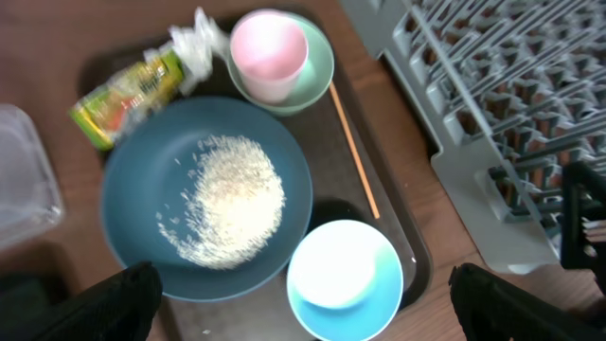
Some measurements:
From the hand camera's perspective, the pink cup is offset from the gripper centerline by 2.0 inches up.
Ignoring sideways offset, the pink cup is ahead of the fingertips along the tool axis by 10.6 inches.
Seen from the wrist camera, the brown tray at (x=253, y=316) sits off the gripper axis vertically, at 8.5 inches down.
Moving straight along its axis, the tool tip reaches the level of the brown tray after 6.2 inches.
Centering the tool tip on the rice calls for a sideways translation of 3.1 inches left.
To bring the tool in line with the brown tray, nudge it left.
Along where the gripper points, the separation between its tips and the rice is 8.8 inches.
